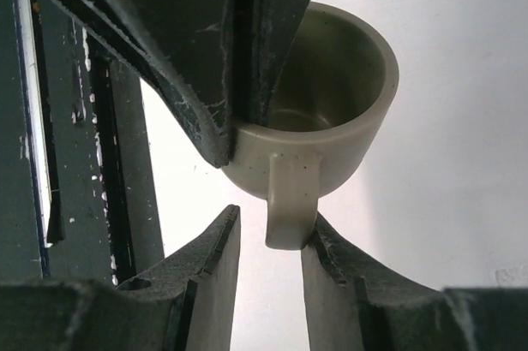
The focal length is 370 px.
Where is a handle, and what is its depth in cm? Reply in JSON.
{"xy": [293, 186], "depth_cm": 10.3}
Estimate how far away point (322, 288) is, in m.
0.083
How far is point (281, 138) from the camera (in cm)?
10.1
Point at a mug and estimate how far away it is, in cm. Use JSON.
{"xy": [298, 155], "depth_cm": 10.4}
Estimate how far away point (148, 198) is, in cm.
29.0
